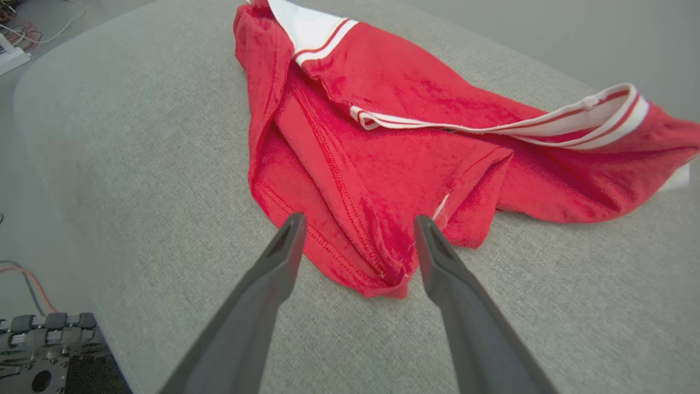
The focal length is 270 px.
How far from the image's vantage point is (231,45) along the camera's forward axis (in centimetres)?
30.7

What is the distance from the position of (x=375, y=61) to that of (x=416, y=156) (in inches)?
3.96

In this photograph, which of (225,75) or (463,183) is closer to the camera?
(463,183)

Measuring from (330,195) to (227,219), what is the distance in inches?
3.23

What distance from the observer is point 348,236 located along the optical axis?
170mm

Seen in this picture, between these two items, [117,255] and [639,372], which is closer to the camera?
[639,372]

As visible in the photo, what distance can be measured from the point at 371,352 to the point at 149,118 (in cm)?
28.4

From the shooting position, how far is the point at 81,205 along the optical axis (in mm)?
223

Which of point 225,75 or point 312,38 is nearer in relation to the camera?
point 312,38

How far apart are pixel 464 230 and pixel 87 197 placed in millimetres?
306

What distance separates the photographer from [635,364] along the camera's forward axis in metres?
0.140

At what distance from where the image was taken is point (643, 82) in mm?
385

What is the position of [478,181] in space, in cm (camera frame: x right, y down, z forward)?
(8.3, -0.9, 16.9)

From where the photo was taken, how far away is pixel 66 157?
0.814 ft

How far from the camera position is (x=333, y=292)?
0.167 m

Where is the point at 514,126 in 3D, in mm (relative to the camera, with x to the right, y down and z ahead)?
(104, -44, 165)

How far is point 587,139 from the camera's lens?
0.500 feet

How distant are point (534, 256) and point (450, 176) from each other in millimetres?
76

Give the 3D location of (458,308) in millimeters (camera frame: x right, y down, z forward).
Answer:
(29, 30, 70)

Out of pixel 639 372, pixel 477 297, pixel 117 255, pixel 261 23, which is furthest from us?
pixel 261 23

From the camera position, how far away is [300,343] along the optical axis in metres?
0.155

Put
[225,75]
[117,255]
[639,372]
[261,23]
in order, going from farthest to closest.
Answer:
1. [225,75]
2. [261,23]
3. [117,255]
4. [639,372]

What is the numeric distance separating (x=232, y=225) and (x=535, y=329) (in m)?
0.205
